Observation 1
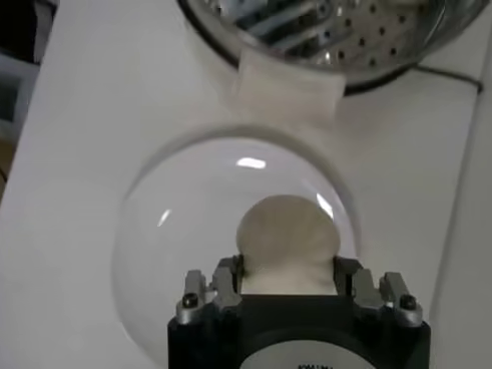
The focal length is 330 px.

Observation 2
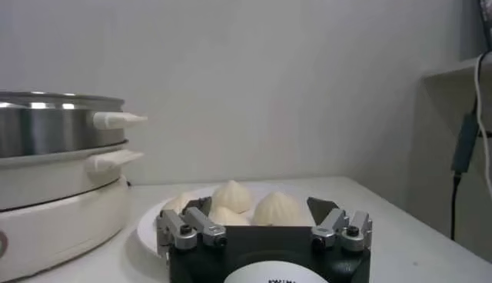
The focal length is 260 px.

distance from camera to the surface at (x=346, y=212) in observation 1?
17.1 inches
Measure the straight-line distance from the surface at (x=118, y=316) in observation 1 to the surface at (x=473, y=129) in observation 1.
21.7 inches
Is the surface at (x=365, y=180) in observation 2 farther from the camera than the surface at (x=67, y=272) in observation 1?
yes
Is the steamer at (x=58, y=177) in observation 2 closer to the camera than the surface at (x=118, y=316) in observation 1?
yes
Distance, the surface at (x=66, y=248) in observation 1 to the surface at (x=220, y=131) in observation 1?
9.6 inches
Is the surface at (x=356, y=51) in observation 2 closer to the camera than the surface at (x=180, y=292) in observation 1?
no
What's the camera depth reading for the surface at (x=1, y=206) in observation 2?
10.6 inches
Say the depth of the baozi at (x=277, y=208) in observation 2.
15.0 inches
